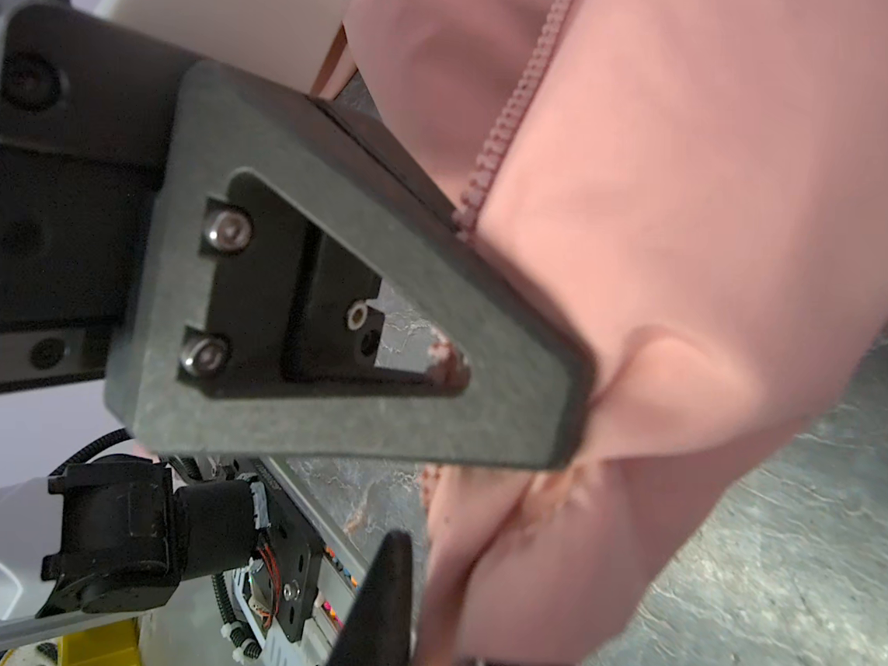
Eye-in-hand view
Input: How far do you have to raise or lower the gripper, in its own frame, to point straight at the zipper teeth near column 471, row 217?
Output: 57mm up.
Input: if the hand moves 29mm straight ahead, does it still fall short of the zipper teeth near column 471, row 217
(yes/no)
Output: No.
